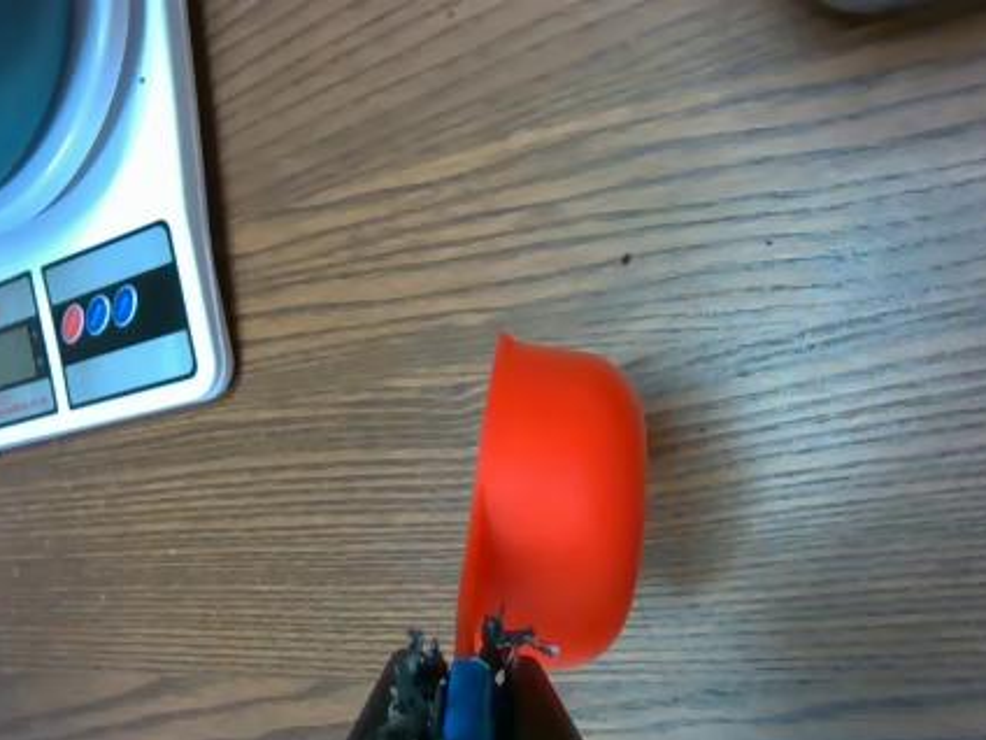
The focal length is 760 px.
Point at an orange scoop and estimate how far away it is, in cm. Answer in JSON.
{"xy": [559, 473], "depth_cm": 13.3}
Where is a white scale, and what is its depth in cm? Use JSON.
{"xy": [80, 340], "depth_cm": 28.1}
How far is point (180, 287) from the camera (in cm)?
25.9
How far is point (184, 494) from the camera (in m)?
0.28
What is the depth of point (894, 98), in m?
0.19
